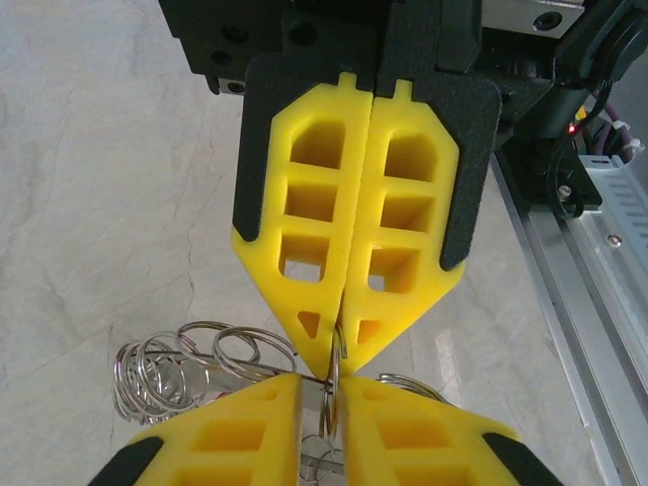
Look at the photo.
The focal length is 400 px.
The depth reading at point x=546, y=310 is 0.269 meters.
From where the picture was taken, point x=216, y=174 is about 0.324 meters away.
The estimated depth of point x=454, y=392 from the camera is 0.232 meters.
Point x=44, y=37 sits 0.431 meters from the camera.
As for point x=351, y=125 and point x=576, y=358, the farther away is point x=576, y=358.
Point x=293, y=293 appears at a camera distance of 0.086 meters.
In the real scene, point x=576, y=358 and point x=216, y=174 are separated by 0.288 meters, point to point.
